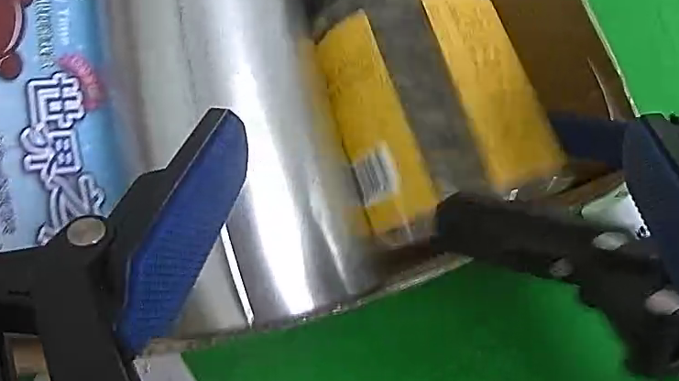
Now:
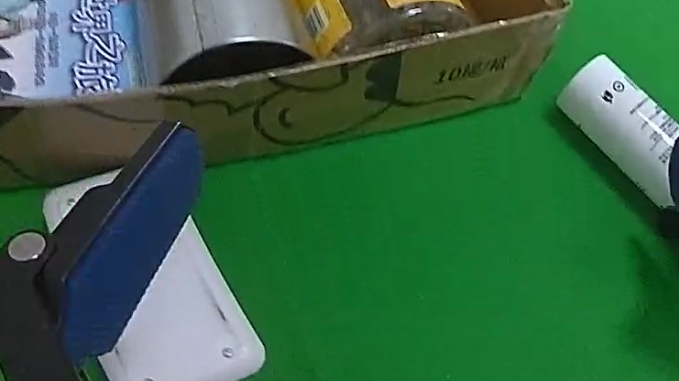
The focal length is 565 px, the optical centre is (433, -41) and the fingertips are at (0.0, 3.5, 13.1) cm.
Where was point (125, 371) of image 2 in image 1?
out of view
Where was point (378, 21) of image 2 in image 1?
[481, 193]
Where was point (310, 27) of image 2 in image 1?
[358, 183]
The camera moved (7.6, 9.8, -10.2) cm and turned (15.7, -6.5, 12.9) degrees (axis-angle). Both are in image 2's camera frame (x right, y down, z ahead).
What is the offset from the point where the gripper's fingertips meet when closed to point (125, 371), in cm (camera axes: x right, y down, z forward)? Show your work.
In image 1: out of view, so can't triangulate
Depth ≈ 13.7 cm
Right of the camera ≈ -10.9 cm
Down from the camera ≈ 14.5 cm
Offset = (right, down, depth) − fingertips = (-10.9, 14.5, 13.7) − (0.0, 3.5, 13.1) = (-10.9, 11.0, 0.6) cm
Would the fingertips close on that exact spot? no
